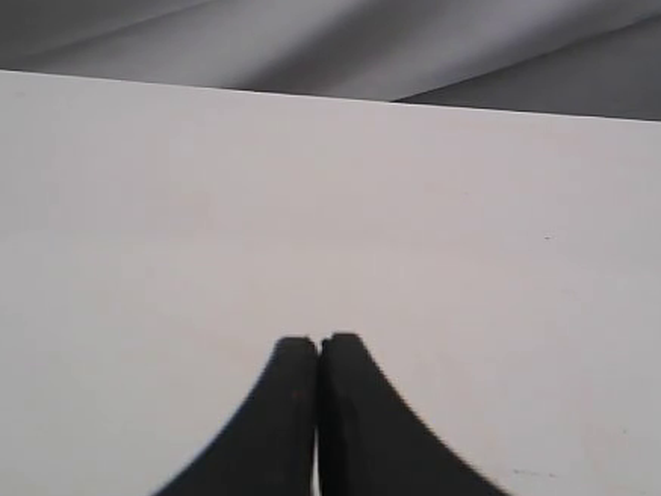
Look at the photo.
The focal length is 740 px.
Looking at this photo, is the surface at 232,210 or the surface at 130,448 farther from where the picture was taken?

The surface at 232,210

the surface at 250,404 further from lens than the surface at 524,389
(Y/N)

N

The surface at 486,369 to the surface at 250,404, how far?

0.319 m

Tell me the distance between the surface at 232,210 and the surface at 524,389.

0.234 m

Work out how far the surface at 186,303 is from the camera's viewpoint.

0.431 m

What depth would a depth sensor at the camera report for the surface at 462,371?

0.393 m

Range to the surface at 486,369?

0.395 m

